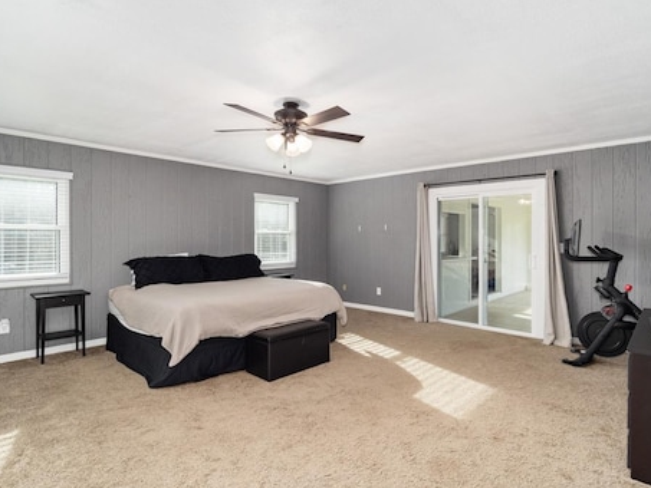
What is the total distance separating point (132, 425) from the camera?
289cm

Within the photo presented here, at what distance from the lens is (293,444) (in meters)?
2.58

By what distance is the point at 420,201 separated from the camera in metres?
6.22

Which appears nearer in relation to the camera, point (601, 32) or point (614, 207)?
point (601, 32)

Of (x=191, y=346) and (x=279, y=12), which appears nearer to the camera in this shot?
(x=279, y=12)

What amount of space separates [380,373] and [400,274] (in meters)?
3.05

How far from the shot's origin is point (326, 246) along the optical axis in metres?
7.88

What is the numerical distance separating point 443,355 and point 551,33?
3257 millimetres

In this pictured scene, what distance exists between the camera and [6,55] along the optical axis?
2706 millimetres

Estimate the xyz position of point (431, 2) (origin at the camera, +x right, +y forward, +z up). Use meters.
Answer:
(0.52, 1.97, 1.18)

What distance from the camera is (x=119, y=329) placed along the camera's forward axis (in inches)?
177

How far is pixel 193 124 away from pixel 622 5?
353cm

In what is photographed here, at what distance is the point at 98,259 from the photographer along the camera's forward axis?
506 cm

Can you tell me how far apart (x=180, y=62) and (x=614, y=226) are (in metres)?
4.78

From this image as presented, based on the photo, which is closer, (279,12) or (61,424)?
(279,12)

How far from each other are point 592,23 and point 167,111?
129 inches

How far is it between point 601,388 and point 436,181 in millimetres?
3595

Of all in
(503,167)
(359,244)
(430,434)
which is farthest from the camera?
(359,244)

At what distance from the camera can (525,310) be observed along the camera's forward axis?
5.99 m

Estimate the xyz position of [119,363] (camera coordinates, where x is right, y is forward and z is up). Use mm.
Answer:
(-2099, 4313, -1235)

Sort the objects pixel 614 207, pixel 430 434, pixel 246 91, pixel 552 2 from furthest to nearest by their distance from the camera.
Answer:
pixel 614 207
pixel 246 91
pixel 430 434
pixel 552 2

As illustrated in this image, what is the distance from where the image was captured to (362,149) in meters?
5.12

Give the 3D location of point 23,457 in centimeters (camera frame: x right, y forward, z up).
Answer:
(-178, 252, -127)
